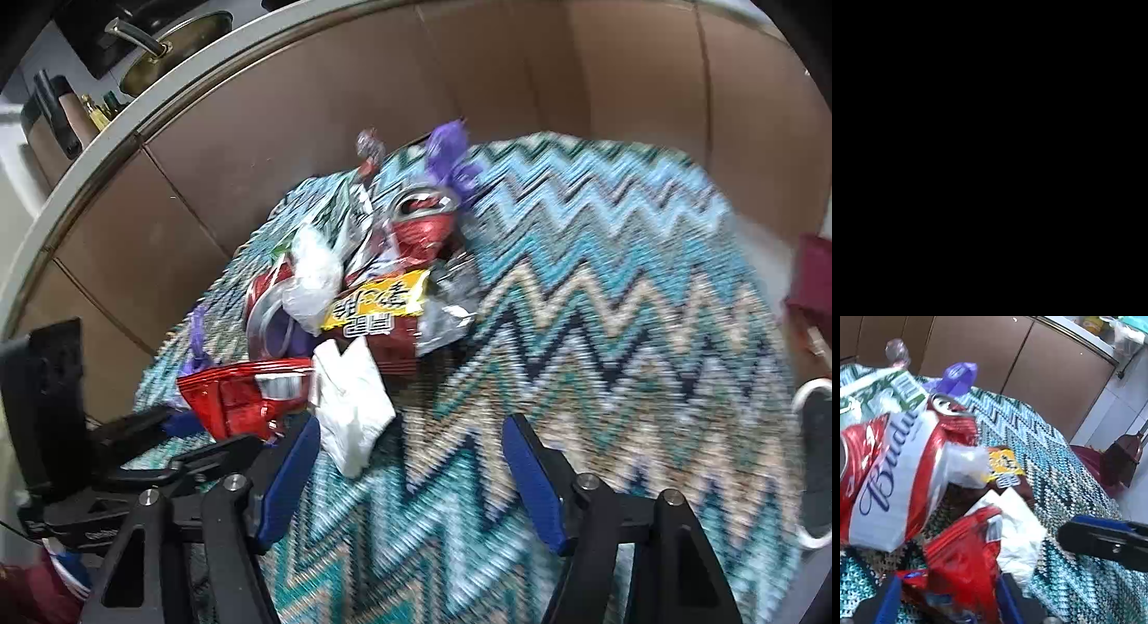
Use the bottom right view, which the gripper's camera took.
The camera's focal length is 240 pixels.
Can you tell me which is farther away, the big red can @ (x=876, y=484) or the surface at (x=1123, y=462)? the surface at (x=1123, y=462)
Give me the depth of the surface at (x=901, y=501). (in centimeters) roughly 11.8 cm
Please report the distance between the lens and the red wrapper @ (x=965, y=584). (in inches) roughly 3.6 in
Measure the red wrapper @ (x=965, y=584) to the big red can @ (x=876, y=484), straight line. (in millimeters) roughly 76 mm
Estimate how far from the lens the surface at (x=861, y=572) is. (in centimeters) roughly 11.8 cm
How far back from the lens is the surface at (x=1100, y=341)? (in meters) roughly 0.952 m
